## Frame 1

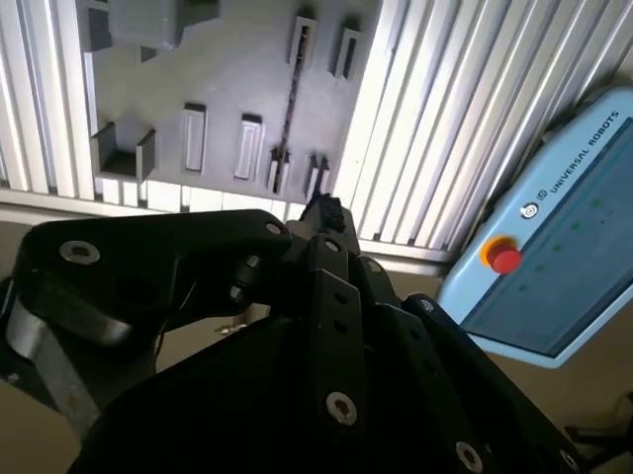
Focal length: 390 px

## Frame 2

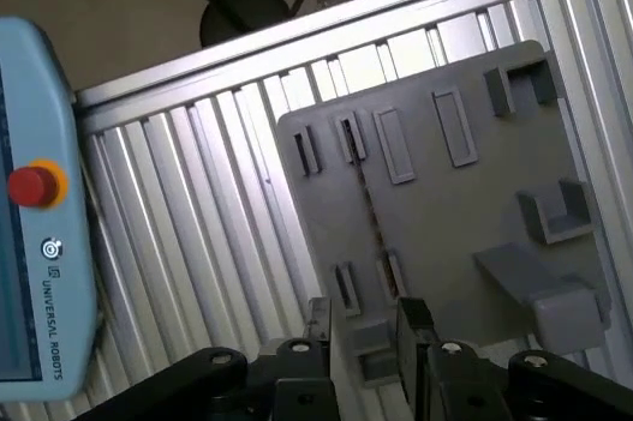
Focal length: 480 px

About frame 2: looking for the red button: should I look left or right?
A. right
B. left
B.
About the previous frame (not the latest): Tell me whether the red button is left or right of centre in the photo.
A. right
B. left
A.
